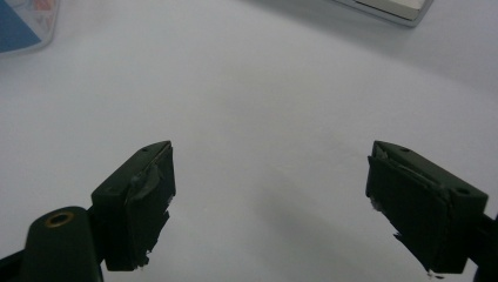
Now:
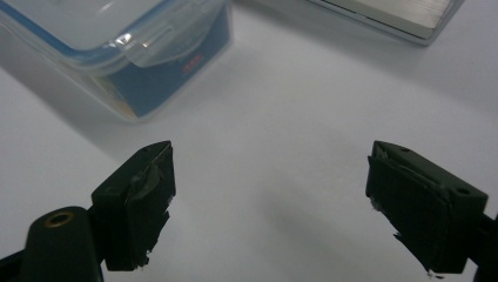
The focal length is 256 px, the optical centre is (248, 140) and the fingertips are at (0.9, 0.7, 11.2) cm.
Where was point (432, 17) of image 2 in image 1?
out of view
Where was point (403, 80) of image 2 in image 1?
[391, 60]
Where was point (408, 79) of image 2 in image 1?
[397, 59]
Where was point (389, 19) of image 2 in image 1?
[374, 1]
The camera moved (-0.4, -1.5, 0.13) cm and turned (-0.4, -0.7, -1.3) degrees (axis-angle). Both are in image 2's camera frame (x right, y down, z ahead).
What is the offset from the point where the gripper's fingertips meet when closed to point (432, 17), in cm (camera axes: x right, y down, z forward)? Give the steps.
Match in image 1: out of view, so can't triangulate
Depth ≈ 19.8 cm
Right of the camera ≈ 14.4 cm
Down from the camera ≈ -9.7 cm
From the fingertips = (right, down, depth) - fingertips = (14.4, -9.7, 19.8) - (0.9, 0.7, 11.2) = (13.5, -10.4, 8.6) cm
Between the fingers? no
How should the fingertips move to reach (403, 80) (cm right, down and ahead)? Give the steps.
Match in image 1: (391, 60)
Lens distortion: small
Without the rotation = (391, 60) rotated by (0.4, 0.7, 1.3) degrees = (397, 61)
Shift in y = 61 - 80 = -19 px
Pixels from centre = 61 - 140 = -79 px
Depth = (focal length × move down - pixels from centre × move ahead) / shift = (256 × (-1.5) - (-79) × 0.13) / (-19) = (-384 - (-10.27)) / (-19) = -373.73 / (-19) = 19.7 cm
Right of the camera = (x - centre x) × depth / focal length = (403 - 248) × 19.7 / 256 = 11.9 cm
Down from the camera = (y - centre y) × depth / focal length = (80 - 140) × 19.7 / 256 = -4.6 cm
From the fingertips = (right, down, depth) - fingertips = (11.9, -4.6, 19.7) - (0.9, 0.7, 11.2) = (11.0, -5.3, 8.5) cm
Between the fingers? no
